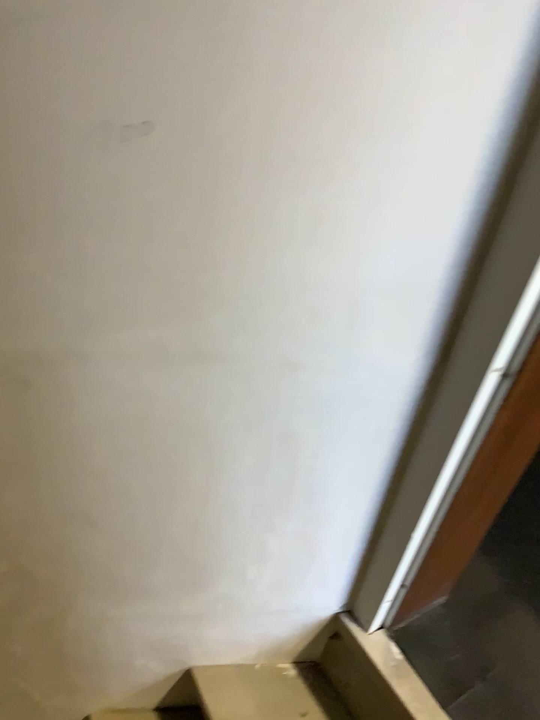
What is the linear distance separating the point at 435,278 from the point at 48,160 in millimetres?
317

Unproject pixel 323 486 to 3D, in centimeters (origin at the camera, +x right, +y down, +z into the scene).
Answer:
(6, 16, 69)

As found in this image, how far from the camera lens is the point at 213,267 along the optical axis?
0.49 metres

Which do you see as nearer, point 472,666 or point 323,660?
point 472,666

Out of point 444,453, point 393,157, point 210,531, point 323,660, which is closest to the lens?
point 393,157

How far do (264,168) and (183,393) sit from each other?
243 mm

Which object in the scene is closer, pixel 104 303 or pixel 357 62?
pixel 357 62

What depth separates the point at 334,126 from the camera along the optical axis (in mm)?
418

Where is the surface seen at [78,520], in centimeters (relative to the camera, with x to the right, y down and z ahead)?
(-22, 20, 70)

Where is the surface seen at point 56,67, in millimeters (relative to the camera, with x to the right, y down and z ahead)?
(-136, -183, 385)

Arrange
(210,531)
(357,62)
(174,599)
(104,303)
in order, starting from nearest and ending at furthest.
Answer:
(357,62) < (104,303) < (210,531) < (174,599)

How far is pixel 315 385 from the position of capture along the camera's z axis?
59 cm

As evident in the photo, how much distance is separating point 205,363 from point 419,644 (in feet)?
1.92

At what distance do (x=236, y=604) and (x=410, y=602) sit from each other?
260mm

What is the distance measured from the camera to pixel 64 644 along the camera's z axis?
2.97 ft

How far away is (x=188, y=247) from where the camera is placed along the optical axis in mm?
477

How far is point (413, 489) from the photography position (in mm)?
675

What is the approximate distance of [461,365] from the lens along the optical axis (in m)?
0.57

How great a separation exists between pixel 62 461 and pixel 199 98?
0.41 meters

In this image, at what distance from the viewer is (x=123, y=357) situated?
550mm

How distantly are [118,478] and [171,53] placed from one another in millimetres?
442

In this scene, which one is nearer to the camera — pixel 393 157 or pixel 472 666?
pixel 393 157

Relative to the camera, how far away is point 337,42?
381 millimetres
